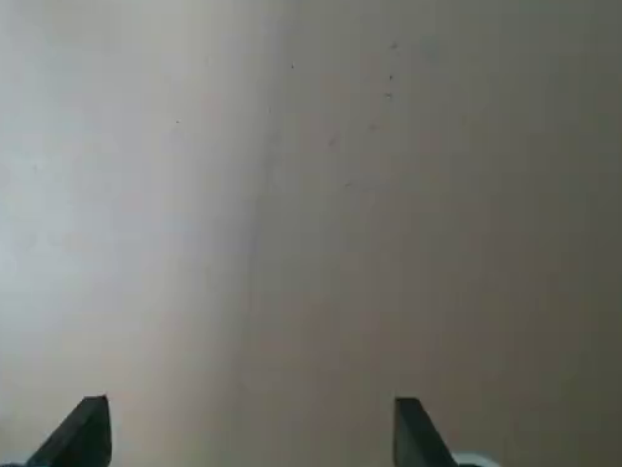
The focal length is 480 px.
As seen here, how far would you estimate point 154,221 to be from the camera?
0.61 m

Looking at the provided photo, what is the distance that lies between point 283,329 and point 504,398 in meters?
0.30

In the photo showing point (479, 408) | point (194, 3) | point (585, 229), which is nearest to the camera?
point (194, 3)

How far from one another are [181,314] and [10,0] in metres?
0.45

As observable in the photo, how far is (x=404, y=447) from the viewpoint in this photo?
13.0cm

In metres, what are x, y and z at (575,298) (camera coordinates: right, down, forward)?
(0.331, 0.082, 0.621)

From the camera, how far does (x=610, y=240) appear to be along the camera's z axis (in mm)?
608

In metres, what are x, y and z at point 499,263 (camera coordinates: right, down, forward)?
(0.235, 0.038, 0.615)

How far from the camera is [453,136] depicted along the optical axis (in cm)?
58.9

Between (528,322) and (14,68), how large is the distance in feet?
2.38

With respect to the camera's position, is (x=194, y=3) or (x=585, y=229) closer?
(x=194, y=3)

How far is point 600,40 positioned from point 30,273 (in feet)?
2.50

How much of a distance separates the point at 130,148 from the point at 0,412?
16.85 inches

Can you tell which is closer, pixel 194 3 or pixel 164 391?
pixel 194 3

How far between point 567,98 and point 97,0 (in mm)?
574

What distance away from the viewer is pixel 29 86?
581 mm

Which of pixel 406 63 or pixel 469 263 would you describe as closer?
pixel 406 63

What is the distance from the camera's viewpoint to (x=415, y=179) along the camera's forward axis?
23.54 inches

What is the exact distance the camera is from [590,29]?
0.57 m

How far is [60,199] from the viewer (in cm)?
60.5

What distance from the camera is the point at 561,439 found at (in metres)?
0.65

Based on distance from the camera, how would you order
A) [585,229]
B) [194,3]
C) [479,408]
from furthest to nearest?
[479,408] → [585,229] → [194,3]

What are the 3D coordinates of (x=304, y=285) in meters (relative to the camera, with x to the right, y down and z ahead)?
(-0.009, 0.066, 0.621)
